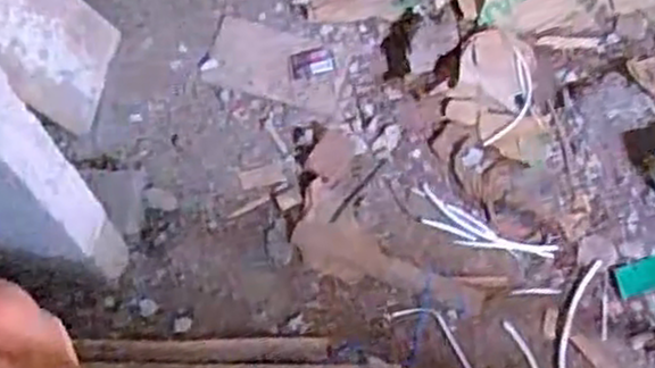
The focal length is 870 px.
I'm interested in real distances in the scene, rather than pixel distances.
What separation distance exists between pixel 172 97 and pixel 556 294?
74.2 cm

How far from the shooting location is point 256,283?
1430mm

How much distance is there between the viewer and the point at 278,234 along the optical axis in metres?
1.461

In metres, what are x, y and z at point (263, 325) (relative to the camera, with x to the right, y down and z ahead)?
(-0.102, 0.226, 1.409)

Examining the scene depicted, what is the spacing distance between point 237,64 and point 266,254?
36.6 cm

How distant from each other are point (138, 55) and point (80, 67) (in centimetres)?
12.6

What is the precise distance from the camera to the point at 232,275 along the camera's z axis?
1434mm

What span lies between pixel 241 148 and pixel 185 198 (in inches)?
5.14

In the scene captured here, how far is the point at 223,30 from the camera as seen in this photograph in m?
1.619

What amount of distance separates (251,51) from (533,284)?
65.3 centimetres

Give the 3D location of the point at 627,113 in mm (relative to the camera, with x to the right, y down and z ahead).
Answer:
(520, -124, 1480)

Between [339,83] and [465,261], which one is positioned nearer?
[465,261]

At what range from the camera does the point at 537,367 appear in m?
1.351

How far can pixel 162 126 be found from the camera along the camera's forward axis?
1543 mm

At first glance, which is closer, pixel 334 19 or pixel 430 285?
pixel 430 285

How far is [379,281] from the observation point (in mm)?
1431

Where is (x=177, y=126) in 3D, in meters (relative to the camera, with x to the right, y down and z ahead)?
(-0.259, -0.100, 1.540)

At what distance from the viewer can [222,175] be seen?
150.5 cm

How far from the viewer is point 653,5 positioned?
5.033 ft

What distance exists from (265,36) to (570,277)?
697mm
